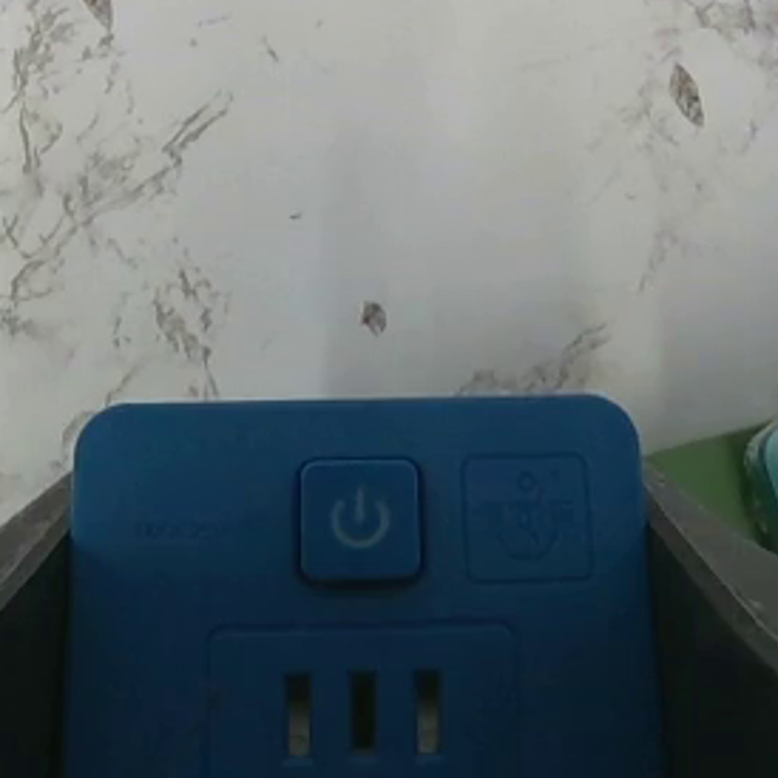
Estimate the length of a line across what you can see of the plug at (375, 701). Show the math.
Real size ≈ 5.6 cm
Endpoints: (69, 701), (657, 701)
Apparent size = 657 − 69 = 588 px
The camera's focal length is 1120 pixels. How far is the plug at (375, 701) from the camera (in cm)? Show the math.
Distance from the camera = focal length × real size / apparent size = 1120 × 5.6 / 588 = 10.7 cm
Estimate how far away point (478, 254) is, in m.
0.226
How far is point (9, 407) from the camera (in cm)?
22.3
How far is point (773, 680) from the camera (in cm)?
8.0
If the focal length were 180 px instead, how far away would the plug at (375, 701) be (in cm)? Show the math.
Distance from the camera = focal length × real size / apparent size = 180 × 5.6 / 588 = 1.7 cm
